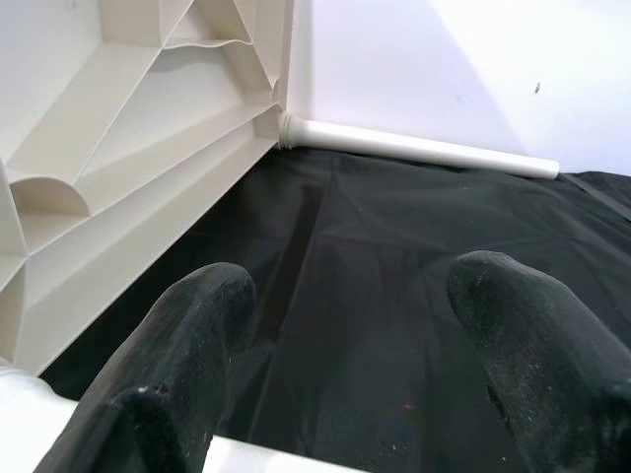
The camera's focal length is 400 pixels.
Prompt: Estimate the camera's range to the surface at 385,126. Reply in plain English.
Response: That's 0.605 m.

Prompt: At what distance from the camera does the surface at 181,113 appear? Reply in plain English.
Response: The surface at 181,113 sits about 0.324 m away.

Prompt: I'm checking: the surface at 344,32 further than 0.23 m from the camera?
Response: Yes.

